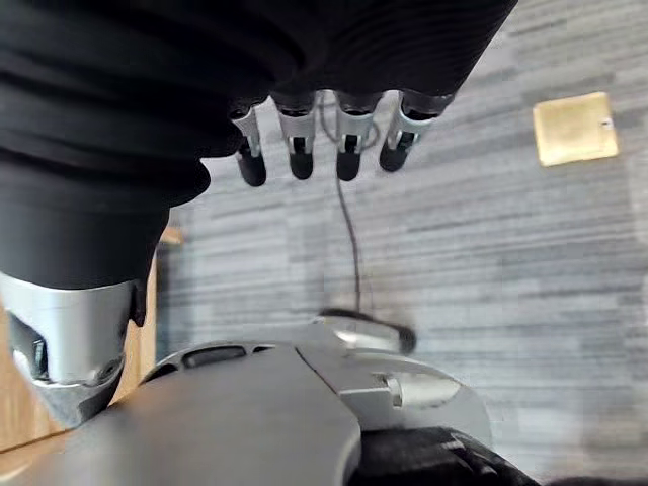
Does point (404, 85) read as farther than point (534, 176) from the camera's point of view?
No

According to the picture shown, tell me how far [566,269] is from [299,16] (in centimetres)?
61.1

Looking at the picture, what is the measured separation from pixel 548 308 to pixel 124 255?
0.61 metres

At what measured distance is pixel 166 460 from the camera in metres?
0.07

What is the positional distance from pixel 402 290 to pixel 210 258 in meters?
0.46

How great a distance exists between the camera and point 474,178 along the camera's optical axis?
22.05 inches

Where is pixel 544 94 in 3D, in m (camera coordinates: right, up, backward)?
(0.412, 0.283, -0.541)

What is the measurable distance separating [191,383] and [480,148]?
2.056 ft

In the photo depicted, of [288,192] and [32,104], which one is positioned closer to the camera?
[32,104]

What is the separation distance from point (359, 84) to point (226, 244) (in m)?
0.70

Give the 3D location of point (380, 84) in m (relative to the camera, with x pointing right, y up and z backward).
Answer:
(0.018, 0.047, -0.086)

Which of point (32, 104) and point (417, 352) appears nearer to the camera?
point (32, 104)

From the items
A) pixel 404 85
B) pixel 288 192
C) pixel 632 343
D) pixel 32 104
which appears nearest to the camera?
pixel 32 104

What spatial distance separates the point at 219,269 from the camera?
0.74 meters

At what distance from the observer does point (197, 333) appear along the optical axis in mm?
726

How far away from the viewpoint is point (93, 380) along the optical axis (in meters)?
0.09

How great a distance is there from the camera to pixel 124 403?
0.10 meters

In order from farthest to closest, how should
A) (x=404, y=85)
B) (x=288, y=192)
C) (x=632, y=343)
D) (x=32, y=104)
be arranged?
(x=288, y=192) > (x=632, y=343) > (x=404, y=85) > (x=32, y=104)

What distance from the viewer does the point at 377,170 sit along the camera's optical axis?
0.64m

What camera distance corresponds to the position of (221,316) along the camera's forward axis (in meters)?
0.71

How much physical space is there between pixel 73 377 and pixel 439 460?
0.11 meters

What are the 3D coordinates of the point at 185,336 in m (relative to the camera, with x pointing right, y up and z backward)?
(-0.312, -0.203, -0.735)

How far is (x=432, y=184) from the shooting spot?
0.59m
